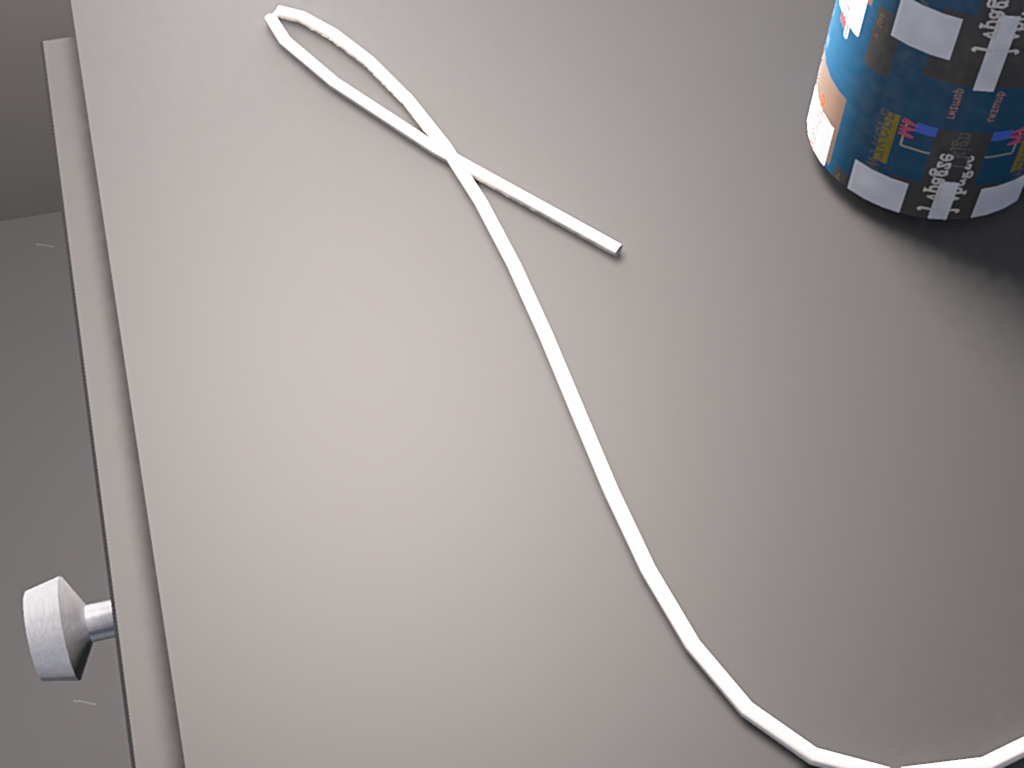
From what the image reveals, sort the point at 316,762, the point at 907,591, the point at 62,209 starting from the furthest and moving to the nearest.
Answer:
the point at 62,209 → the point at 907,591 → the point at 316,762

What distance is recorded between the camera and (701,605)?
30.4 cm

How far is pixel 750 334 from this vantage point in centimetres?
34.9

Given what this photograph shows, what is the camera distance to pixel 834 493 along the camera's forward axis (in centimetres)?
32.1

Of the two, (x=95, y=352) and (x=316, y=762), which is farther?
(x=95, y=352)

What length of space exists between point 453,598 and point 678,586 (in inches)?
1.86

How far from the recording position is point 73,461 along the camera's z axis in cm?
101.7

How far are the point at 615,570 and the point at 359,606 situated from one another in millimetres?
54

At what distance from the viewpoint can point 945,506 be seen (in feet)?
1.050

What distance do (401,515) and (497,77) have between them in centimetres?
14.5

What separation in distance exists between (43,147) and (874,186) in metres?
0.879

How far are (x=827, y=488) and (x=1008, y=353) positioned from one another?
6.2 centimetres

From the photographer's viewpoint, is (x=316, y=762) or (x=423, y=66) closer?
(x=316, y=762)

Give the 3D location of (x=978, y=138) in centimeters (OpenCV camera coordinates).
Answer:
(11.0, -5.8, 34.4)

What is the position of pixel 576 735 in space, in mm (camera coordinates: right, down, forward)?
(13, 69, 285)

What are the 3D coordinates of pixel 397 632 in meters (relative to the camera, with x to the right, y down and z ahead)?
(-0.023, 0.051, 0.298)

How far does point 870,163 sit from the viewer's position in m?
0.360

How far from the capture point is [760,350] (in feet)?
1.135

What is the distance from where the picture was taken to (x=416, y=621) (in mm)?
300

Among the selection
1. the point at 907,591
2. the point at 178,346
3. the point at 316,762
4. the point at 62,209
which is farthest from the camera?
the point at 62,209

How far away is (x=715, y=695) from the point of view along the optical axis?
29.1 cm

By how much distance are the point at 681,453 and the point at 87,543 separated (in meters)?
0.732
